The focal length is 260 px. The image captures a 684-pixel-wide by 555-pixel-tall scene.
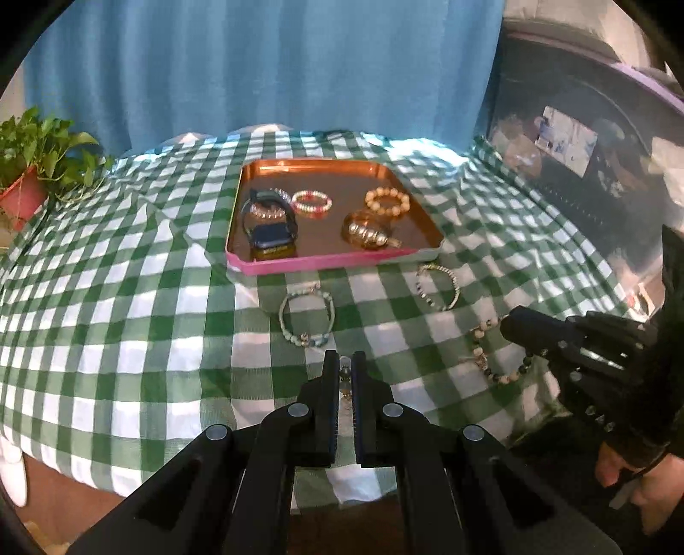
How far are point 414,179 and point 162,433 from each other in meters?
0.513

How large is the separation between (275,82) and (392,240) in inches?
19.28

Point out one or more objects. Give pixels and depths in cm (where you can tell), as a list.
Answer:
- teal bead bracelet (306, 316)
- dark watch (269, 231): 27.5 cm
- thin silver chain bracelet (438, 286)
- pale bead bracelet (344, 378)

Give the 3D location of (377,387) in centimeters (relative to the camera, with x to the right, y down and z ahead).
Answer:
(1.2, 3.6, 9.0)

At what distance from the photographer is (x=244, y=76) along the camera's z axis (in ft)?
1.332

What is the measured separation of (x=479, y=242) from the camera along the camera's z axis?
32.8 cm

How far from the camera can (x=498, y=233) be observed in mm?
367

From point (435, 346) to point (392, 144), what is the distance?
1.814ft

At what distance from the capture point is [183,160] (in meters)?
0.430

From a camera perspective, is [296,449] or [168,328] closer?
[296,449]

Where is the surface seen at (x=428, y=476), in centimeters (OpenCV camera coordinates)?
(2.0, 4.3, 4.7)

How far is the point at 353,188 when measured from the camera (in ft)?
1.298

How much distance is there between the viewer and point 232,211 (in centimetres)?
29.1

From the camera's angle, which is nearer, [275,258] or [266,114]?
[275,258]

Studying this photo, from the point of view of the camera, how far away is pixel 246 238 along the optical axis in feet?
0.933

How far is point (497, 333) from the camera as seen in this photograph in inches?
9.25

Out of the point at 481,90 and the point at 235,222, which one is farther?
the point at 481,90

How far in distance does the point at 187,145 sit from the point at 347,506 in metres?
0.718
